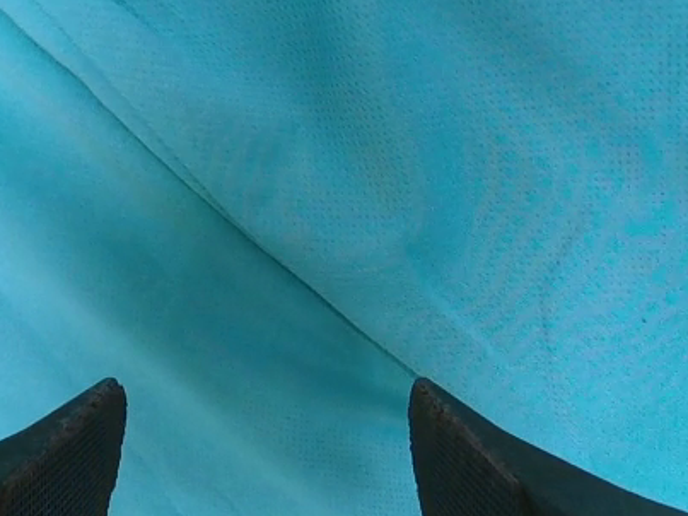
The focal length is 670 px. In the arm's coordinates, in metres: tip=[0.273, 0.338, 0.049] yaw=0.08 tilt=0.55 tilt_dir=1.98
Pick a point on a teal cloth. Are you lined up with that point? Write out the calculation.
Teal cloth: pixel (263, 156)
Going straight down, the gripper lands at: (289, 338)
Error right in the picture ≈ -0.006 m
Error up in the picture ≈ 0.048 m
Picture right, in the arm's axes = (cos(yaw), sin(yaw)) = (cos(0.08), sin(0.08)) = (0.997, 0.080)
Picture up, in the arm's axes = (-sin(yaw), cos(yaw)) = (-0.080, 0.997)
Move = error right × picture right + error up × picture up = -0.006 × (0.997, 0.080) + 0.048 × (-0.080, 0.997) = (-0.010, 0.047) m
New position = tip + move = (0.273, 0.338) + (-0.010, 0.047) = (0.263, 0.385) m
Length of the move = √((-0.010)² + 0.047²) = 0.048 m
Lined up (within 0.02 m)? 0.048 ≥ 0.02, so no
